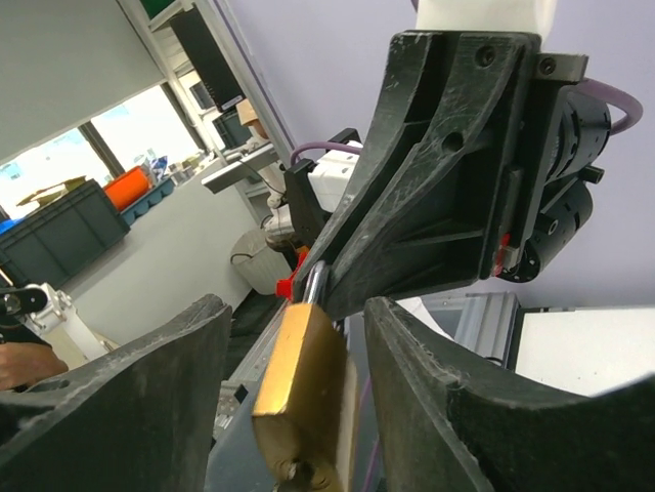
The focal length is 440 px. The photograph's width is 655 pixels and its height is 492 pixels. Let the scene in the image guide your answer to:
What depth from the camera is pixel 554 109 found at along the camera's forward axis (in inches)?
6.75

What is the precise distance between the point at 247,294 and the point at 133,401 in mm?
3128

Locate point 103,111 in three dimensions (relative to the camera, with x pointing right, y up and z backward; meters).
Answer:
(-1.384, 0.833, -2.636)

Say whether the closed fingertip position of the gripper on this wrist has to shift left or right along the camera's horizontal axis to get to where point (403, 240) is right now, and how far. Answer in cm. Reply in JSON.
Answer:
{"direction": "right", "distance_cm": 4.1}

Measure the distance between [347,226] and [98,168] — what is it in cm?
287.4

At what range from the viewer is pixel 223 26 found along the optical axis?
0.717m

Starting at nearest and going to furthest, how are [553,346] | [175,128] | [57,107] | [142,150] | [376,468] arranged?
[376,468]
[553,346]
[57,107]
[142,150]
[175,128]

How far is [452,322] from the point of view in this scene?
2.780 ft

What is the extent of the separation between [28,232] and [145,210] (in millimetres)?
696

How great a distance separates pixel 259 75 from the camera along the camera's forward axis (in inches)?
30.13

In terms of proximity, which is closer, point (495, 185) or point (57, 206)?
point (495, 185)

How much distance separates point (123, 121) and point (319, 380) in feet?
10.080

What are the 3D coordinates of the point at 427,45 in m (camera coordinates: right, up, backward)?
(0.040, 0.080, -0.177)

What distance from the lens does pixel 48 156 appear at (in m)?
2.403

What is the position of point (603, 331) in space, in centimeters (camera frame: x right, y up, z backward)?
(41.4, -12.9, -68.2)

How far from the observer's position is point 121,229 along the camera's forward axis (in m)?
2.343

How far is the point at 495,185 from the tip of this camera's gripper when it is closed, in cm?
9.3

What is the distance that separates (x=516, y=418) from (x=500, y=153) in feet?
0.481

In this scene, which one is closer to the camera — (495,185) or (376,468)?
(495,185)

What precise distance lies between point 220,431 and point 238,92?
27.53 inches

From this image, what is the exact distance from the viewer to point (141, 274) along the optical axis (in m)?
2.497

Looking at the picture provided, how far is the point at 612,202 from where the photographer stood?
0.657 meters

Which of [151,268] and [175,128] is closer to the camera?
[151,268]

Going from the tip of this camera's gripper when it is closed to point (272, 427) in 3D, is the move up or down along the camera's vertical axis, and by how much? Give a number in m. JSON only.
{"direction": "down", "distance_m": 0.027}

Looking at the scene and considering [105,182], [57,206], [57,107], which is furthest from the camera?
[105,182]

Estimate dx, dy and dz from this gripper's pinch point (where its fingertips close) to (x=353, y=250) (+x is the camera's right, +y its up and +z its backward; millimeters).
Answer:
(20, 16, -17)

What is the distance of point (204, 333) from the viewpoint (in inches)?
4.03
